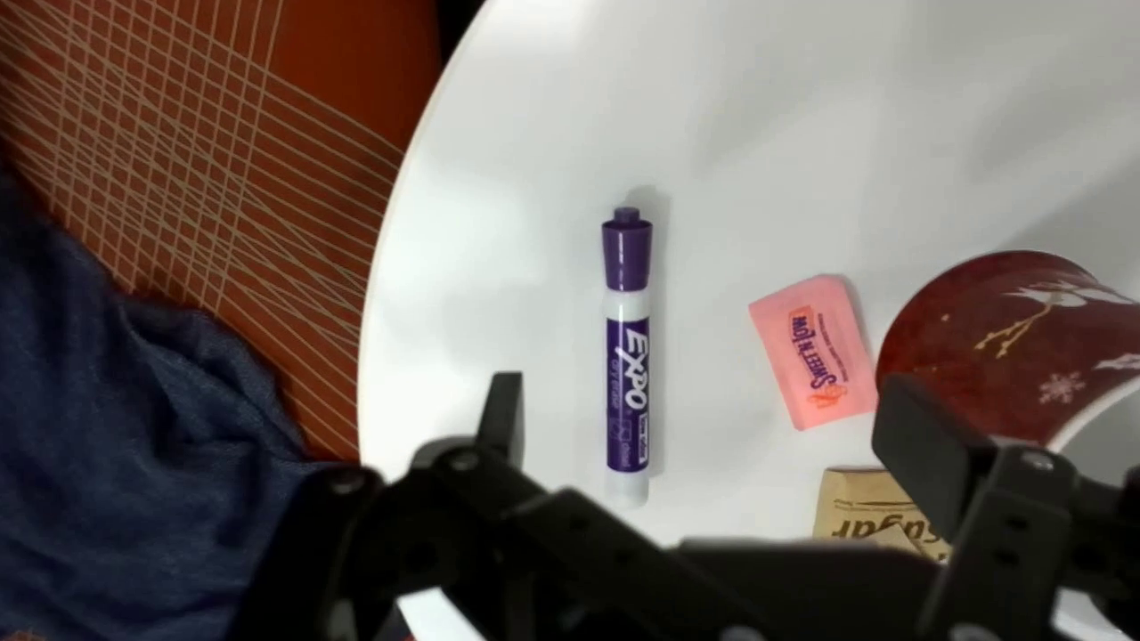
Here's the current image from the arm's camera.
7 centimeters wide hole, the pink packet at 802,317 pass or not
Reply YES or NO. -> YES
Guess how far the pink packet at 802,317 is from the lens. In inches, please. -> 9.9 inches
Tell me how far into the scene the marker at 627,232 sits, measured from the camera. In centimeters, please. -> 22.3 centimeters
